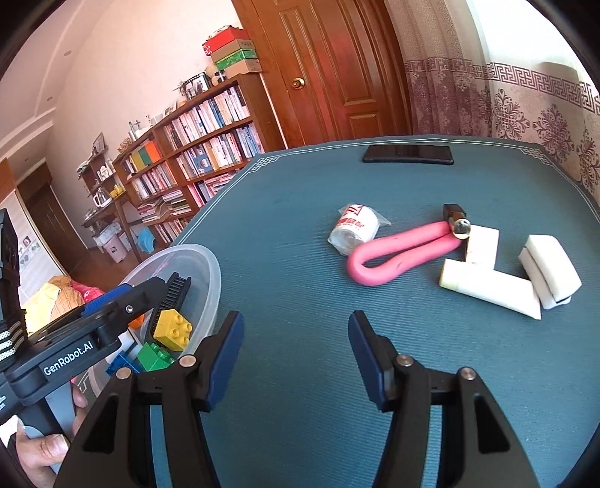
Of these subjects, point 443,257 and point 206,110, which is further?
point 206,110

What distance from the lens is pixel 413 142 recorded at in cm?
38.5

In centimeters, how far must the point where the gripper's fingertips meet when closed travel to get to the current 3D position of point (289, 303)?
7.8

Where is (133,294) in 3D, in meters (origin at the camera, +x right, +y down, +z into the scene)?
(-0.104, 0.024, 0.120)

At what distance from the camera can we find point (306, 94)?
1068 millimetres

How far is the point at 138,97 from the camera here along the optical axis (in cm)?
123.3

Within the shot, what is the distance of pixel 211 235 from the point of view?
1.155ft

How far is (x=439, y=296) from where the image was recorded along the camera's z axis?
158mm

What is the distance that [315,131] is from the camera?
3.989ft

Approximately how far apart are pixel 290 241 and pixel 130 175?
7.277 ft

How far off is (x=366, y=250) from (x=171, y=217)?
1999 millimetres

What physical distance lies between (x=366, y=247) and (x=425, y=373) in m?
0.131

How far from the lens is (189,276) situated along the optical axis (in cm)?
27.9

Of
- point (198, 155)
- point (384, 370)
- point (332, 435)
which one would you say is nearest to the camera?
point (384, 370)

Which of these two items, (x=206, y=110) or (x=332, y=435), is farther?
(x=206, y=110)

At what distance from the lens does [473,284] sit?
5.32 inches

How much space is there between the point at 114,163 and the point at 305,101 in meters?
1.813

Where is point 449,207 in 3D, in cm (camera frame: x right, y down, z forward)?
(15.5, -5.0, 19.2)

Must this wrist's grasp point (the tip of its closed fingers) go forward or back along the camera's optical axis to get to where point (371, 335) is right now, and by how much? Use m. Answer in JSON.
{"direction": "back", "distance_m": 0.038}

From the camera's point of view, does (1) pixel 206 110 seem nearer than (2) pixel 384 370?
No

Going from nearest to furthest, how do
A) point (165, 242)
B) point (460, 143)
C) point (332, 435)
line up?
point (332, 435) → point (460, 143) → point (165, 242)

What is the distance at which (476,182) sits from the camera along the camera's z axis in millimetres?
242

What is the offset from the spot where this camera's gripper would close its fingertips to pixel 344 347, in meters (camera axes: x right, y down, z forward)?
(0.035, 0.030, 0.030)

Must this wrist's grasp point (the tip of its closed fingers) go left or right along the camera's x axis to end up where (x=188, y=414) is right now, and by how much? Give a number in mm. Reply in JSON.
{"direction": "left", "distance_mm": 32}

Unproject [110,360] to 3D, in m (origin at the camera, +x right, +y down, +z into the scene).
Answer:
(-0.197, 0.110, 0.167)

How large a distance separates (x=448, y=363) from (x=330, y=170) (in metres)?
0.355

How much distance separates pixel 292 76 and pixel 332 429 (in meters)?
1.435
